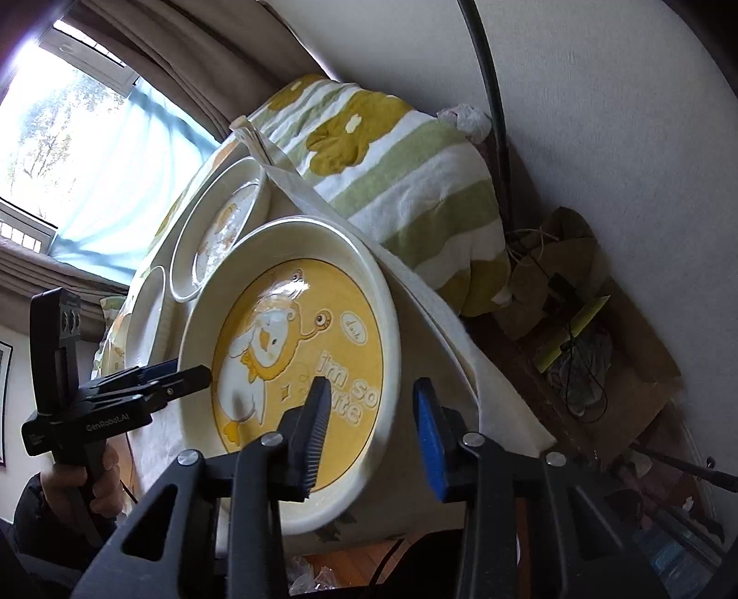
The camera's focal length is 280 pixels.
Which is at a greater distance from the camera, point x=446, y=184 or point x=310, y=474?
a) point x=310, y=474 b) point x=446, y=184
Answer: b
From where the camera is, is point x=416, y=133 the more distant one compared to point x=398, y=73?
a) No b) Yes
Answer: a
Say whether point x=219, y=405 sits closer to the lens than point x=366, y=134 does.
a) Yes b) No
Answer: a
